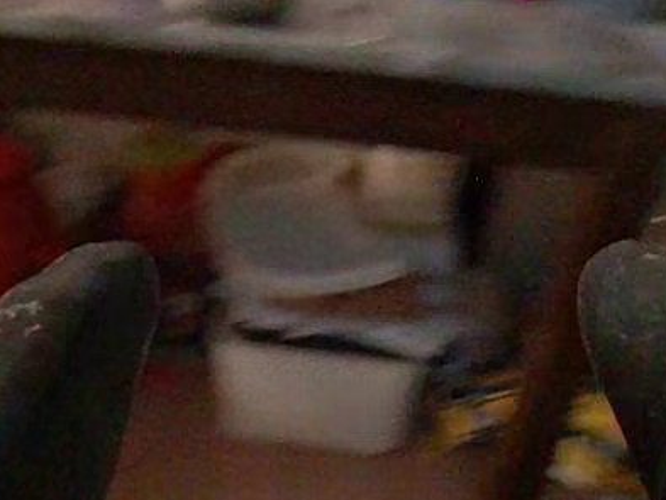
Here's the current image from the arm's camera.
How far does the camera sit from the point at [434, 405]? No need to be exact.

About 1.07 m

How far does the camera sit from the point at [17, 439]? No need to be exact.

About 0.06 m

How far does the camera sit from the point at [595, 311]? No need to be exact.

About 0.10 m

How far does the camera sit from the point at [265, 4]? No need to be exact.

About 0.57 m

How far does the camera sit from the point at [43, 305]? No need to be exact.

About 0.07 m

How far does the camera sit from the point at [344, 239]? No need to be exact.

About 1.01 m

